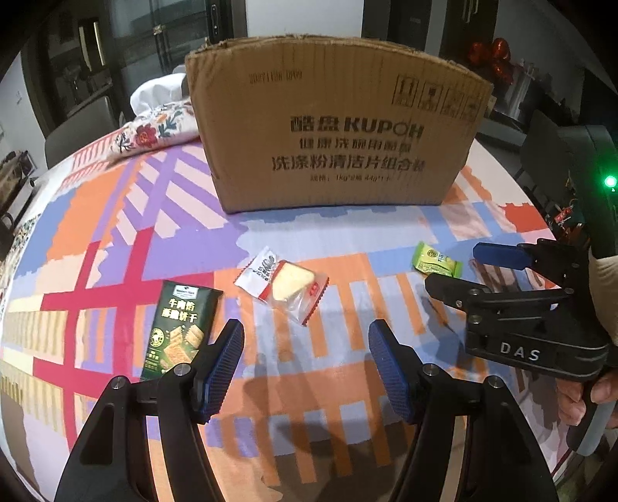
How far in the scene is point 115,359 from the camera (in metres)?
0.138

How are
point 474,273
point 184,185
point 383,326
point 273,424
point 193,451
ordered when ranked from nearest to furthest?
point 193,451 < point 383,326 < point 273,424 < point 474,273 < point 184,185

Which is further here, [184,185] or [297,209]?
[184,185]

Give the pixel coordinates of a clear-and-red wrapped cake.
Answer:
(284, 286)

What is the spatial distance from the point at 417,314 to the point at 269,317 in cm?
11.1

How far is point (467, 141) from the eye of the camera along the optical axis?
0.154m

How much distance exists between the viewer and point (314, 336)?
6.24 inches

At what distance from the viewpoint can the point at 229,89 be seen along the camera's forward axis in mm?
115

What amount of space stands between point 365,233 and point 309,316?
0.091 metres

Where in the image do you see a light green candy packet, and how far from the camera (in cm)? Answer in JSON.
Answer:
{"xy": [437, 265], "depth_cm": 17.4}

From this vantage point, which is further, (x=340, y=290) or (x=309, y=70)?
(x=340, y=290)

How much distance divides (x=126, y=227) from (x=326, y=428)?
0.280m

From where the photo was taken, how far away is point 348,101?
0.131 meters

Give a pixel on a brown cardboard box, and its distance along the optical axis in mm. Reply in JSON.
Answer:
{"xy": [332, 131], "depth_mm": 152}

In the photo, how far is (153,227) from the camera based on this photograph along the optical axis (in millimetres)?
213

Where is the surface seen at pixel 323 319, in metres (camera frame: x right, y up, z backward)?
(0.012, -0.040, -0.165)

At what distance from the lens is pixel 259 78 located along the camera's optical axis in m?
0.112

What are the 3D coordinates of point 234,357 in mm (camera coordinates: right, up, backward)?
(-33, -44, -100)

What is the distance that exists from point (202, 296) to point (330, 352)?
9.8 cm

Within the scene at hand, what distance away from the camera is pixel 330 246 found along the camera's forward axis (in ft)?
0.653

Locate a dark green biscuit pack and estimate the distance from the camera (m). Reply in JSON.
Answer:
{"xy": [180, 328], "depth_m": 0.146}
